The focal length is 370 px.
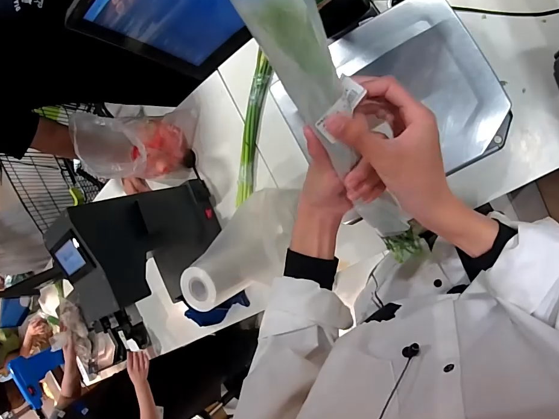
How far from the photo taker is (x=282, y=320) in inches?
16.28

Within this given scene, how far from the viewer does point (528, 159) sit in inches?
23.75

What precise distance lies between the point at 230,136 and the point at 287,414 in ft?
2.25

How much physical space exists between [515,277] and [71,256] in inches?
28.61

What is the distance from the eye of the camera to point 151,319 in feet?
3.72

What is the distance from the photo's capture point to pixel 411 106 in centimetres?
29.9

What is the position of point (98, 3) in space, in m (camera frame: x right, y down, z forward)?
(-0.211, -0.234, 0.335)

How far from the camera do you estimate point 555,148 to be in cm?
57.1

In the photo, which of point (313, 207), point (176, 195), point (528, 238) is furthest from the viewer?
point (176, 195)

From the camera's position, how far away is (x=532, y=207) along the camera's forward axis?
4.072 feet

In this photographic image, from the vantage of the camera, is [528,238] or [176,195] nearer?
[528,238]

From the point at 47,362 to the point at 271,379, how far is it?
1475 millimetres

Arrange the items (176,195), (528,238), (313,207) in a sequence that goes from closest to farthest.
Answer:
1. (528,238)
2. (313,207)
3. (176,195)

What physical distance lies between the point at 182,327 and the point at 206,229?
341 mm

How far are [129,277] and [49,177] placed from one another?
4.582ft

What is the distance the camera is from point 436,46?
0.52 meters

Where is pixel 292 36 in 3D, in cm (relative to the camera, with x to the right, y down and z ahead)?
(0.5, -12.2, 24.1)

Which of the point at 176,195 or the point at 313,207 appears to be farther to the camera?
the point at 176,195

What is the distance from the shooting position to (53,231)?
65.3cm

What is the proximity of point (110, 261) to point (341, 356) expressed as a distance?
49.2 centimetres

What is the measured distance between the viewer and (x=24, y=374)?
1224mm

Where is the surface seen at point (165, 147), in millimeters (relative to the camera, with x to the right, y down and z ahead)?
(-290, -160, 902)
